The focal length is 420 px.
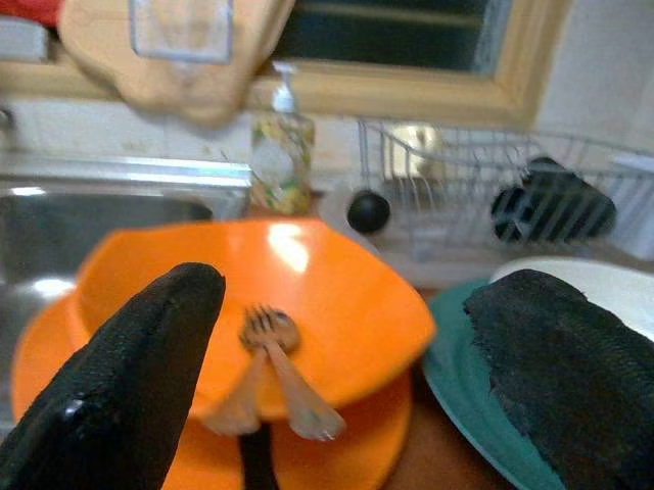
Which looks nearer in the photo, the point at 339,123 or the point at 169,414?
the point at 169,414

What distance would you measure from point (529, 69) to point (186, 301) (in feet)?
2.36

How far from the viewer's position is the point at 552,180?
17.32 inches

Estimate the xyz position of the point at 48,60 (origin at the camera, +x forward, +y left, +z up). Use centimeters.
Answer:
(61.9, 42.1, 27.3)

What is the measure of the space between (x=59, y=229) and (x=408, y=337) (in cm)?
55.8

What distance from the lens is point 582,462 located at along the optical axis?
6.7 centimetres

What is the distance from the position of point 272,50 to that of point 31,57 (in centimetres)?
35.9

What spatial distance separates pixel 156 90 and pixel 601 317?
64.3 centimetres

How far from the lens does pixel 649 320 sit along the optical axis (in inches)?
10.74

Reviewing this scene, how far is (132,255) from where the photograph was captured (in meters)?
0.27

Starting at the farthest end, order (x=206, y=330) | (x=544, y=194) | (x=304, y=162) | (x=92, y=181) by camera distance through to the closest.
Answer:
(x=92, y=181) > (x=304, y=162) > (x=544, y=194) > (x=206, y=330)

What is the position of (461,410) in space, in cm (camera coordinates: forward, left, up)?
(21.4, -7.0, -8.8)

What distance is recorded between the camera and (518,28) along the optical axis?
649 millimetres

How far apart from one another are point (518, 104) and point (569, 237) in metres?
0.29

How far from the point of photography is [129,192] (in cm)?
58.2

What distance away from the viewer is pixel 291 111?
521mm

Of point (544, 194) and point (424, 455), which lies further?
point (544, 194)

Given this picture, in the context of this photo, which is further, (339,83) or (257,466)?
(339,83)

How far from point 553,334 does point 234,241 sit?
0.27 metres

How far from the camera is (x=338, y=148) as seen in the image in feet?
2.13

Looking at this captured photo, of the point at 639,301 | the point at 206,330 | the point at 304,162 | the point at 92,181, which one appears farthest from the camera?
the point at 92,181

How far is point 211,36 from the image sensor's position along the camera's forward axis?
0.55 metres

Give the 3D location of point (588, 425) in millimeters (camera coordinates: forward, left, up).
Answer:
(66, -42, -30)
